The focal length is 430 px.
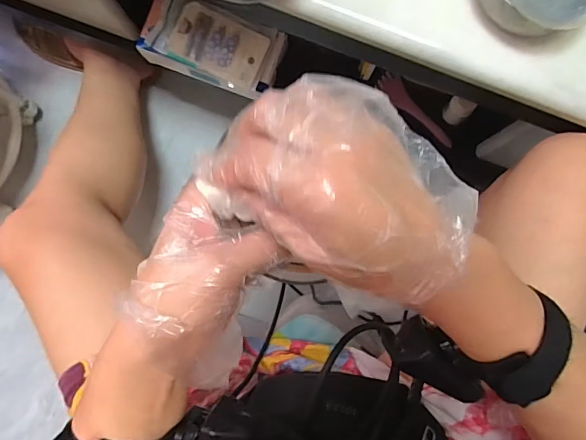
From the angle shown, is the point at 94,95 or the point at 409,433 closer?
the point at 409,433

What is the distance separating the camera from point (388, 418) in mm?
318

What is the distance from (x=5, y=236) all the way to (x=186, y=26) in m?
0.330

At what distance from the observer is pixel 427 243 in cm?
19.6

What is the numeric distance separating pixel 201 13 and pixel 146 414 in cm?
51.5

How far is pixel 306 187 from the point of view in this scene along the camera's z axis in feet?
0.615

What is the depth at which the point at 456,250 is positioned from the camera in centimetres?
19.4

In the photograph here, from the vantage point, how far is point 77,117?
0.634 metres

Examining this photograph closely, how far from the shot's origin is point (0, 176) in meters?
0.745

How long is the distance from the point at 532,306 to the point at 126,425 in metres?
0.230

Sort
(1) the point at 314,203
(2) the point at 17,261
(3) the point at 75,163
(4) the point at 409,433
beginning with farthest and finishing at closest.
(3) the point at 75,163, (2) the point at 17,261, (4) the point at 409,433, (1) the point at 314,203

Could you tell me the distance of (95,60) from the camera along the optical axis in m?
0.712

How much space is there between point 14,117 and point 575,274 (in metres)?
0.813

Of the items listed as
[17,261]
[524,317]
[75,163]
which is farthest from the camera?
[75,163]

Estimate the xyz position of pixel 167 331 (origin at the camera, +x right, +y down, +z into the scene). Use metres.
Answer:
(-0.060, 0.055, 0.219)

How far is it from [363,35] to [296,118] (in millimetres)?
211

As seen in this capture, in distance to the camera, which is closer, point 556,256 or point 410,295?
point 410,295

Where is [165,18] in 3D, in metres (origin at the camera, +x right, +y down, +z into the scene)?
(-0.160, -0.262, 0.599)

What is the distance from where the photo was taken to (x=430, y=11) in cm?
35.4

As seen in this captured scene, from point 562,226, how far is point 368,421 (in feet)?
0.728

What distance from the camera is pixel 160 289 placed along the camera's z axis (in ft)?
0.741

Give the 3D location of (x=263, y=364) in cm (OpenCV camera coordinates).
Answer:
(-2.9, 16.2, 48.0)

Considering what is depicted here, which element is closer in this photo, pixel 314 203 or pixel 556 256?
pixel 314 203
